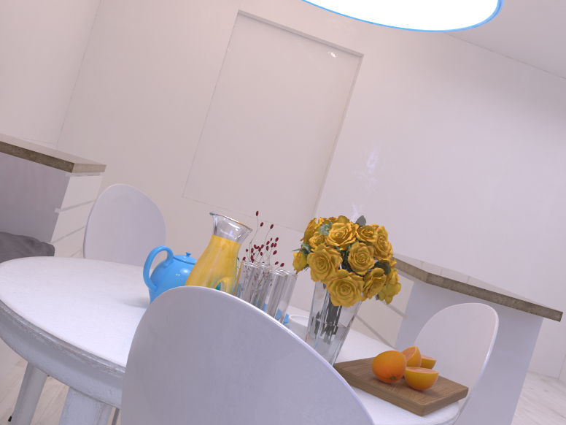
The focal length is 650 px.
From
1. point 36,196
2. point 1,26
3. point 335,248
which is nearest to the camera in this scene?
point 335,248

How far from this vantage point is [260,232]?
19.8 feet

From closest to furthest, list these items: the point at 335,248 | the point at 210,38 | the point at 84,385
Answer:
the point at 84,385 < the point at 335,248 < the point at 210,38

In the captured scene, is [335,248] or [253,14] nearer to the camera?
[335,248]

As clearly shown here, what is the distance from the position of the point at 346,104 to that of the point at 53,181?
379 cm

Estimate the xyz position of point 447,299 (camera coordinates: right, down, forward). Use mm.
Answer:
(734, 386, 2853)

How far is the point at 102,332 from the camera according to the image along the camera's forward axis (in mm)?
1221

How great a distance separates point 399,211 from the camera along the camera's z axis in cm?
621

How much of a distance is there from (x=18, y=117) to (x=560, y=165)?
4989 mm

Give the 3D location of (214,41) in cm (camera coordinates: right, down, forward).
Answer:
(-62, -155, 588)

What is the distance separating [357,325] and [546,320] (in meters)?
3.86

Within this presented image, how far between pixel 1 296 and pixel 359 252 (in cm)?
70

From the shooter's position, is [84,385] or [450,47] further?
[450,47]

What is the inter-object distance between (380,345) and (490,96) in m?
4.92

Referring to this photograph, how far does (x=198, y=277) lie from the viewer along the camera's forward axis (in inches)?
53.0

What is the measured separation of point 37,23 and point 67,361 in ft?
11.7

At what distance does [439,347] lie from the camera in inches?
75.9

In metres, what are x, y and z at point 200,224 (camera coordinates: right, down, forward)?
(-0.76, 0.11, 5.97)

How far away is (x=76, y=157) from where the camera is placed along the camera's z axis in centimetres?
366

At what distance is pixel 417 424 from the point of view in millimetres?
1219

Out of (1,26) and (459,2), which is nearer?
(459,2)

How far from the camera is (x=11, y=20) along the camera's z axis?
12.1ft

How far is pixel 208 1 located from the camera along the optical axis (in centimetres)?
585
